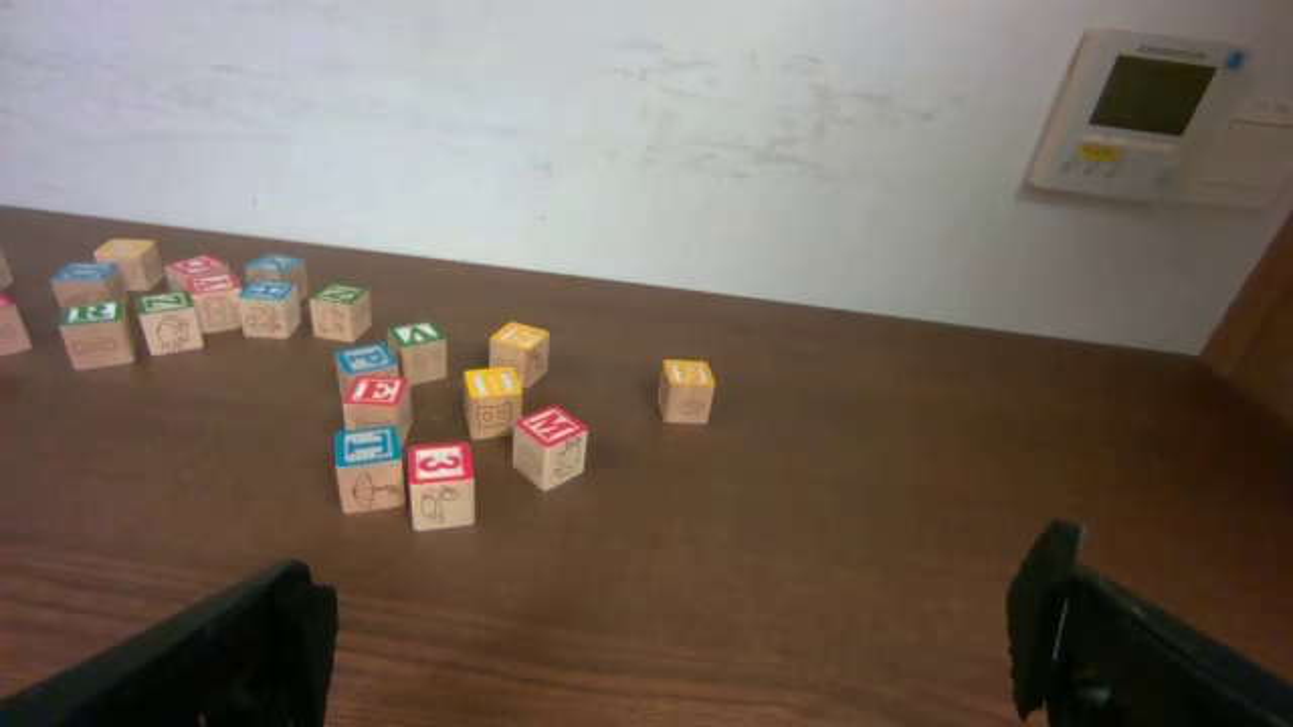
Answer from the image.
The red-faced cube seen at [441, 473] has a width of 2.9 cm.
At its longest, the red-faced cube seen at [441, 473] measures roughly 4.1 cm.
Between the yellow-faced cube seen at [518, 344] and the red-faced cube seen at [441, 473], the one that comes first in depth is the red-faced cube.
